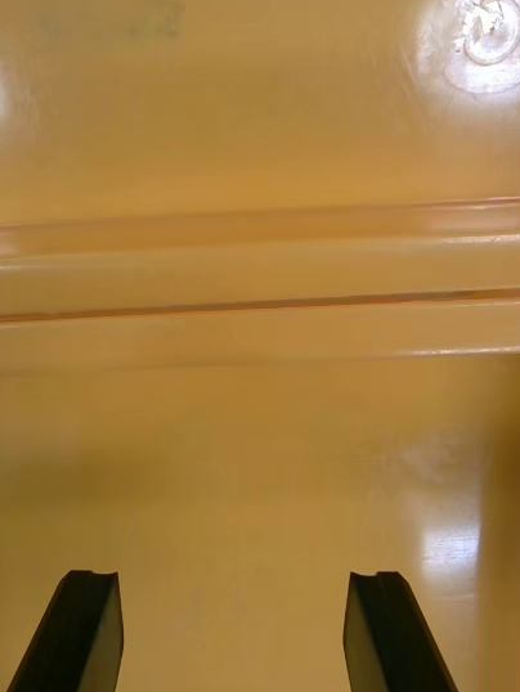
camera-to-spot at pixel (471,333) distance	13 cm
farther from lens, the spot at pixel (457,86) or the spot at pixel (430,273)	the spot at pixel (457,86)
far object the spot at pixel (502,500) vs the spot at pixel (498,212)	the spot at pixel (502,500)
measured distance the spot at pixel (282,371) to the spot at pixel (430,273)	9 cm
